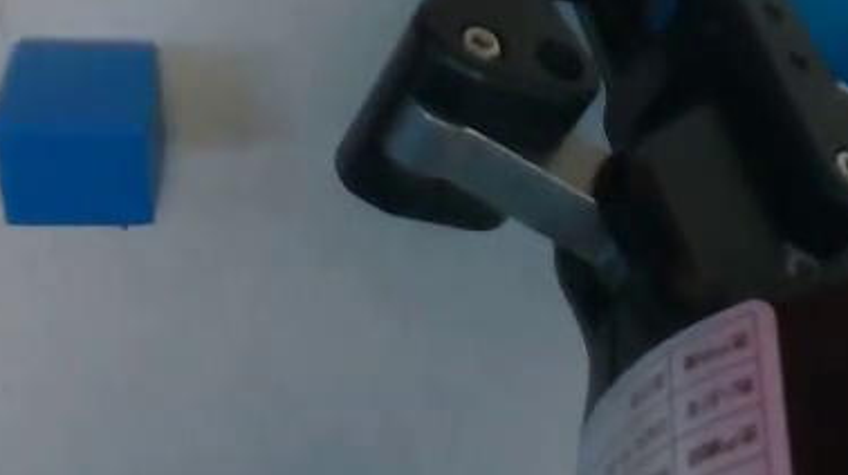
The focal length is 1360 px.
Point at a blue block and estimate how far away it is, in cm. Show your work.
Location: (79, 131)
Opposite edges: (76, 41), (76, 222)
Size in pixels = 222 − 41 = 181 px
Physical size ≈ 3.9 cm
Distance = focal length × physical size / size in pixels = 1360 × 3.9 / 181 = 29.3 cm
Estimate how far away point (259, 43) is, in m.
0.302
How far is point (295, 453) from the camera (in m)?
0.385
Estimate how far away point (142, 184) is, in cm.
28.6
